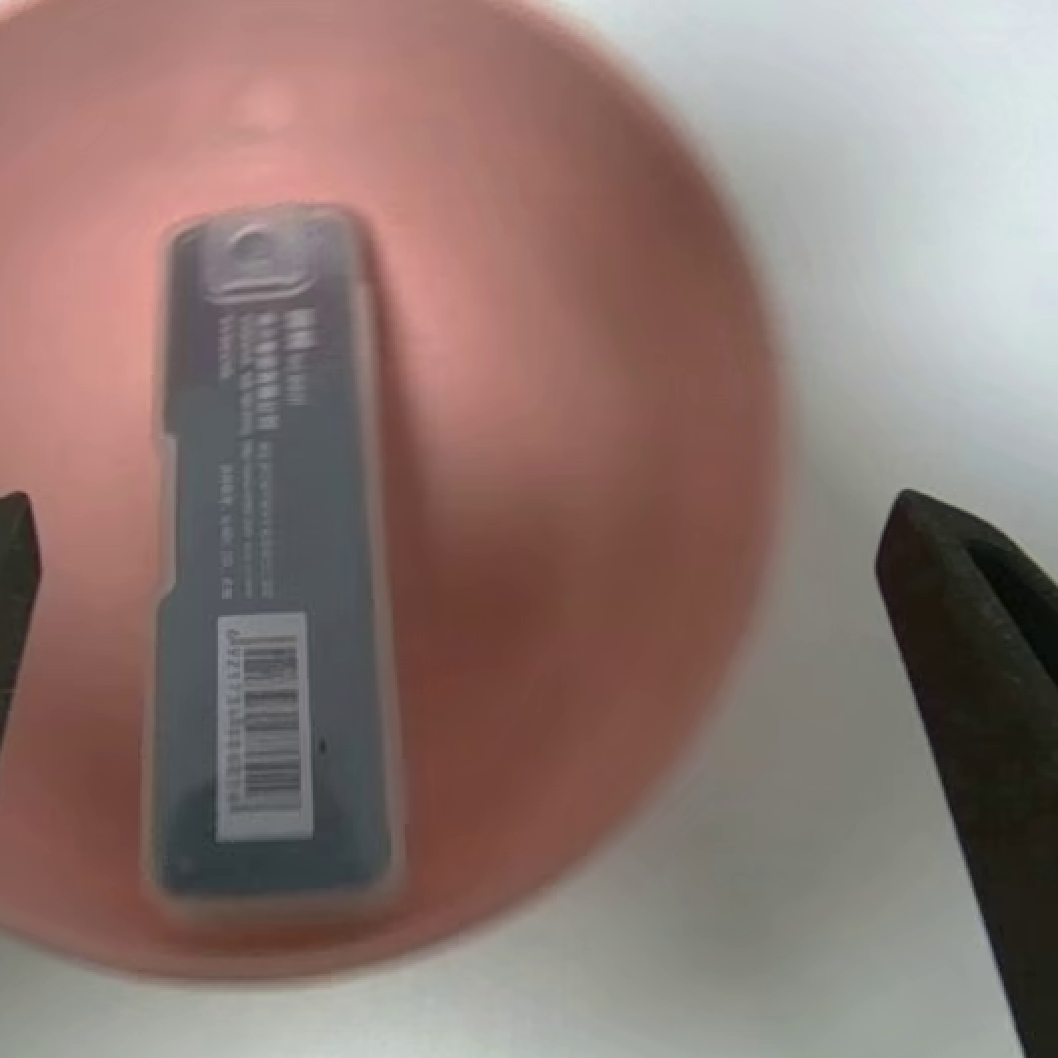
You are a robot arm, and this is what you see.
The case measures 3 cm across.
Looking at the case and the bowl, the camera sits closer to the case.
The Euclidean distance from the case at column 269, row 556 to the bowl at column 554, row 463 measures 7 cm.
